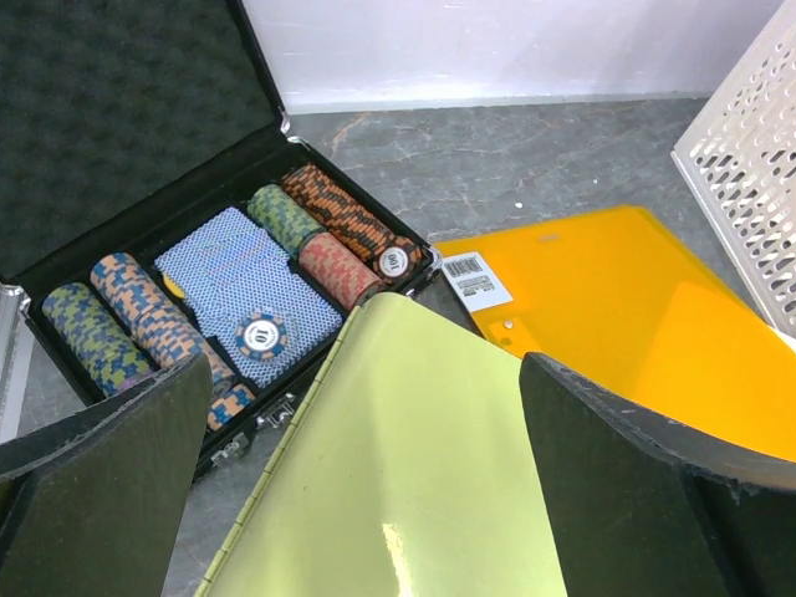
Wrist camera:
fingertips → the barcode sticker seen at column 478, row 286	33.9 cm
